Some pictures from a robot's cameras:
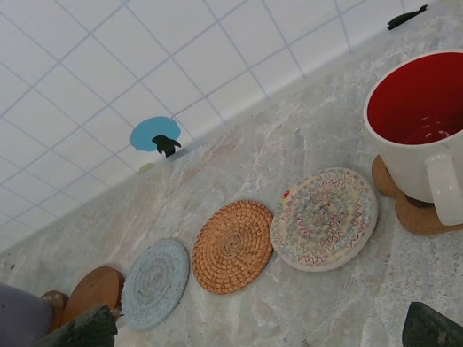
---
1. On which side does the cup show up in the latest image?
right
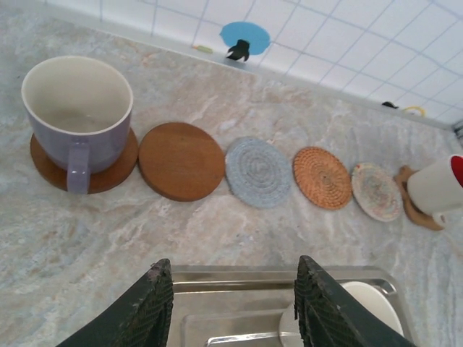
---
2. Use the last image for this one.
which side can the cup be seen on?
left
